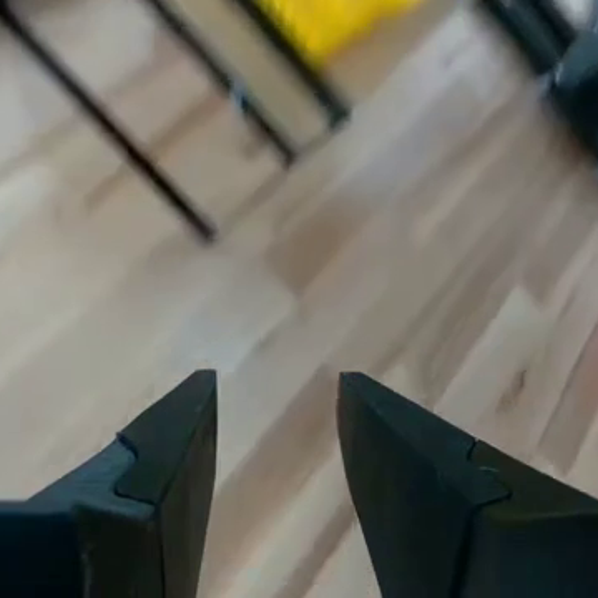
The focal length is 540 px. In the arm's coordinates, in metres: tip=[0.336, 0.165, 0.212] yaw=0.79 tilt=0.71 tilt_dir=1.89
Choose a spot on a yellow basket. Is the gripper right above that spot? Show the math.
Yellow basket: pixel (336, 30)
Going straight down, the gripper lands at: (114, 435)
Gap right in the picture ≈ 0.049 m
Gap up in the picture ≈ 0.150 m
Picture right, in the arm's axes = (cos(yaw), sin(yaw)) = (cos(0.79), sin(0.79)) = (0.704, 0.710)
Picture up, in the arm's axes = (-sin(yaw), cos(yaw)) = (-0.710, 0.704)
Move = gap right · picture right + gap up · picture up = 0.049 · (0.704, 0.710) + 0.150 · (-0.710, 0.704) = (-0.072, 0.140) m
Goal = tip + move = (0.336, 0.165) + (-0.072, 0.140) = (0.264, 0.305) m
Distance to move = √((-0.072)² + 0.140²) = 0.157 m
Lined up (within 0.02 m)? 0.157 ≥ 0.02, so no
